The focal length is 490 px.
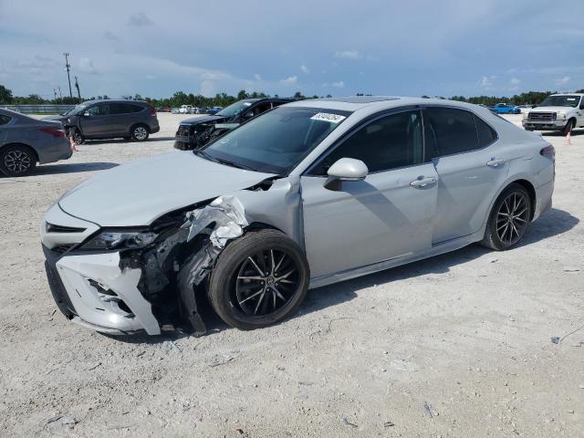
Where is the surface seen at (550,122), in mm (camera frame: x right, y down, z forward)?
(10340, -3848, 19766)

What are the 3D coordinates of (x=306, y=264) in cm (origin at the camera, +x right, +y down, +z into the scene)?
(10, 33, 366)

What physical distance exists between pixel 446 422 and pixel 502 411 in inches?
13.7

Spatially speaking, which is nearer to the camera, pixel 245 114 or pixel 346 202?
pixel 346 202

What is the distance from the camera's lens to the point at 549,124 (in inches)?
780

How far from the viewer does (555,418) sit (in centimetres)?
270

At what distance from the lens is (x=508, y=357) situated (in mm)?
3291

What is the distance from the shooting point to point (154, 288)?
331 cm

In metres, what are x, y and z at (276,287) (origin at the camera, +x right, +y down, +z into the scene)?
(-0.11, 0.51, 3.63)

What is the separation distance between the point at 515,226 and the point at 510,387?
2.69m

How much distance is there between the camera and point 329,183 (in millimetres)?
3777

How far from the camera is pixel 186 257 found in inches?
138

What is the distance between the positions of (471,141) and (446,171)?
23.7 inches

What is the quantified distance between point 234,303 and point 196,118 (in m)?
11.5

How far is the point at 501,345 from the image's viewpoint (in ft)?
11.3

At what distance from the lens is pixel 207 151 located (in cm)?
470

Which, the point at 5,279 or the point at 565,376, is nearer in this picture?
the point at 565,376

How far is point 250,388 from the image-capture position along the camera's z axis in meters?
2.97

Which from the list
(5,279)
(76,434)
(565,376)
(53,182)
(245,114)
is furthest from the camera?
(245,114)

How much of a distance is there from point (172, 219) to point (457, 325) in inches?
88.0

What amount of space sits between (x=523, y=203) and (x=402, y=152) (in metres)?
1.81

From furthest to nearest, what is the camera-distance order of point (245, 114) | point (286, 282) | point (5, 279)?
1. point (245, 114)
2. point (5, 279)
3. point (286, 282)
